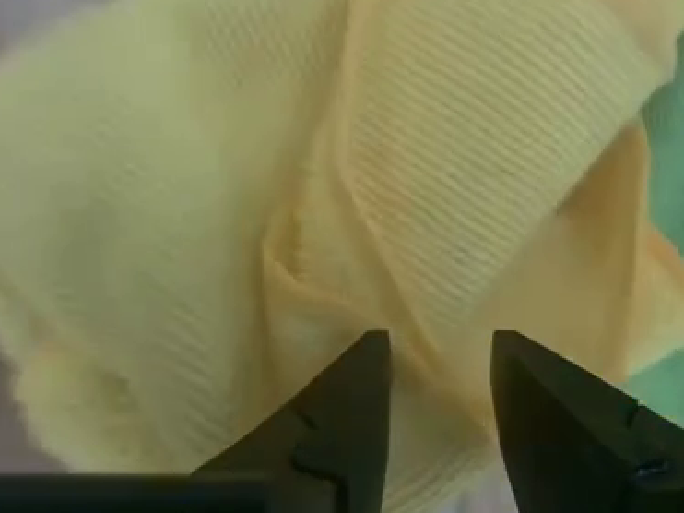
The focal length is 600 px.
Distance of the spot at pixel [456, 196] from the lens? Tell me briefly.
Depth: 112 mm.
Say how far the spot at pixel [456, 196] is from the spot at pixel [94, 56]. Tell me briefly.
About 71 mm apart.
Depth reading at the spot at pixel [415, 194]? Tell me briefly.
Maybe 113 mm.
